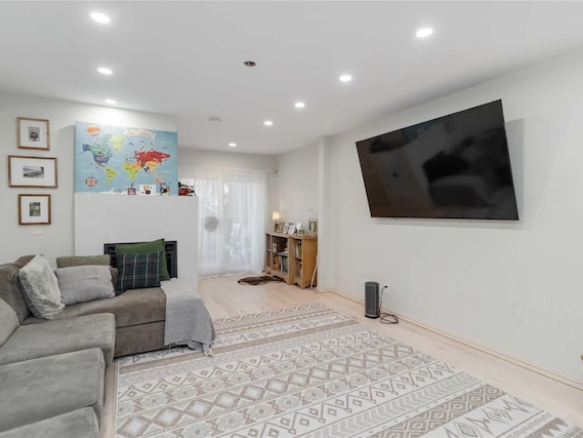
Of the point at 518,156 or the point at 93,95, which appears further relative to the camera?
the point at 93,95

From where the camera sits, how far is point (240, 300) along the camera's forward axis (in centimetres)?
460

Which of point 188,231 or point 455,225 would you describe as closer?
point 455,225

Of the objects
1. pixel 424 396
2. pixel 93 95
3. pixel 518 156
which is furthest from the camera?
pixel 93 95

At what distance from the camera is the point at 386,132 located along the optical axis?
388 centimetres

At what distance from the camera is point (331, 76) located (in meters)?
2.82

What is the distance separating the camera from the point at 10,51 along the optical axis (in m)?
2.35

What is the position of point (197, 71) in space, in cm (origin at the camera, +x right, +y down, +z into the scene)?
(-82, -128, 271)

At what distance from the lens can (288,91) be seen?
3.17m

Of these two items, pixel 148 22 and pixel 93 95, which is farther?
pixel 93 95

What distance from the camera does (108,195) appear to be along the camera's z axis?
11.7ft

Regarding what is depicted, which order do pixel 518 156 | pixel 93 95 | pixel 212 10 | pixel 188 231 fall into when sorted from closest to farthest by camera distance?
pixel 212 10 → pixel 518 156 → pixel 93 95 → pixel 188 231

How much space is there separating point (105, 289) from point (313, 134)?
11.7 ft

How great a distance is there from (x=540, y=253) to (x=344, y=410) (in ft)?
6.67

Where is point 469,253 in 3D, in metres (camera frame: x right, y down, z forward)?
(1.75, 0.34, 3.16)

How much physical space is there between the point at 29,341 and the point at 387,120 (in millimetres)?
4080

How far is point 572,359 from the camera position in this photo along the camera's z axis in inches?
96.4

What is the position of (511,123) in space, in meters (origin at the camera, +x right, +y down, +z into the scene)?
(1.93, -0.83, 2.82)

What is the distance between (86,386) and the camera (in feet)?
5.09

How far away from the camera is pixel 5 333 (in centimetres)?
199

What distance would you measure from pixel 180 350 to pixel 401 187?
2904mm

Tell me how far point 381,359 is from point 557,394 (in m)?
1.22

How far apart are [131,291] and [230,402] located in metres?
1.59
